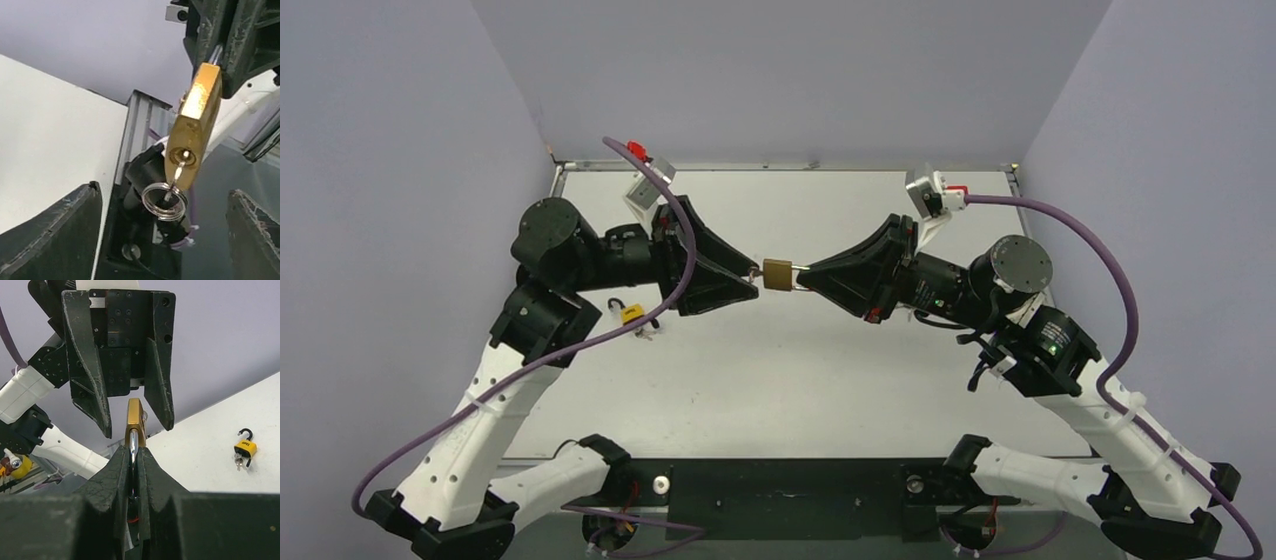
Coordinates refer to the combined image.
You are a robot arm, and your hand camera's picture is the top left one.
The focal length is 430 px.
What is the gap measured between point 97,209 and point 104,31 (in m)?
0.73

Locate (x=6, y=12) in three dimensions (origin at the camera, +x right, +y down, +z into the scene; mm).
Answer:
(-253, -244, 839)

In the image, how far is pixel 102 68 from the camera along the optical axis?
903 mm

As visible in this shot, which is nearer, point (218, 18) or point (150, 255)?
point (218, 18)

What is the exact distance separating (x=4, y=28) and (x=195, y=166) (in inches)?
31.89

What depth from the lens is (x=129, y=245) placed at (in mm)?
670

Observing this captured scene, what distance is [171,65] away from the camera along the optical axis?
878 mm

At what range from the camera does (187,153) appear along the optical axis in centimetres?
14.0

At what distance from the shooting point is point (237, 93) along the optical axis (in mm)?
577

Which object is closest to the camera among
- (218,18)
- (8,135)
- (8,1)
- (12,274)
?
(12,274)

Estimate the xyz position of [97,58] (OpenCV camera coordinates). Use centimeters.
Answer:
(-8.4, -16.7, 88.7)

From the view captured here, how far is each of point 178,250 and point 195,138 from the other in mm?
605

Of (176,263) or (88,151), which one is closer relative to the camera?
(176,263)

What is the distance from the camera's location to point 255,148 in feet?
3.08

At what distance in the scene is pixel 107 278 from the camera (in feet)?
2.04

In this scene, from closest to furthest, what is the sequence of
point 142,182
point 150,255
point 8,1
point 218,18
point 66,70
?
point 218,18, point 142,182, point 150,255, point 8,1, point 66,70

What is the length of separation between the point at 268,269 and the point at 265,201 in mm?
852

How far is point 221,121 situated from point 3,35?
1.685 feet

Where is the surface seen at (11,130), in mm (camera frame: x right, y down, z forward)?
(-214, -16, 736)

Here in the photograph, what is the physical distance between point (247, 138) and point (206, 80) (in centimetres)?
84.9

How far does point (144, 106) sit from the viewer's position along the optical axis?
914 millimetres

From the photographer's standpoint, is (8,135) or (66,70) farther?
(66,70)

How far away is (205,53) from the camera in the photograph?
0.17m
